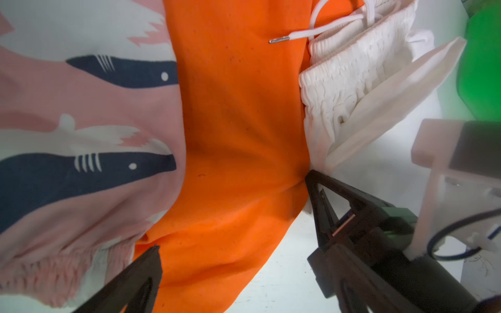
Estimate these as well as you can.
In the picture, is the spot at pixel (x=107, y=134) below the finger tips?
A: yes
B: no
B
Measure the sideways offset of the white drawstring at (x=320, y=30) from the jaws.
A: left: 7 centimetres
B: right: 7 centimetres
B
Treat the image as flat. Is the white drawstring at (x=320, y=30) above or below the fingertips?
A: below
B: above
B
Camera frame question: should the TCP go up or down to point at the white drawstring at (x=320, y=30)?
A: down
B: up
B
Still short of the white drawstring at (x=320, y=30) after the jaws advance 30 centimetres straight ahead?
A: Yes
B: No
B
